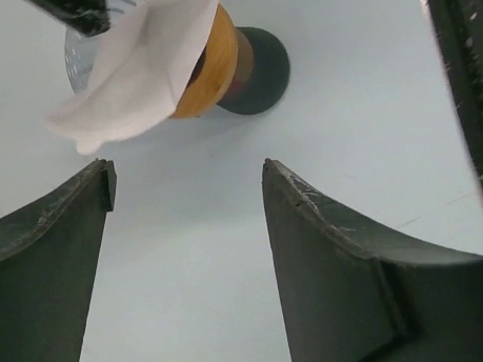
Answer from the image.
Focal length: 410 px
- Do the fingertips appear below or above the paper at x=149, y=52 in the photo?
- In the photo, the fingertips are below the paper at x=149, y=52.
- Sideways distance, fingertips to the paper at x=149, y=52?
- 2.1 centimetres to the left, approximately.
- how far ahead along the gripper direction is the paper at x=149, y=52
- 10.4 centimetres ahead.
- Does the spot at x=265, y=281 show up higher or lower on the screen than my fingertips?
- The spot at x=265, y=281 is lower in the photo.
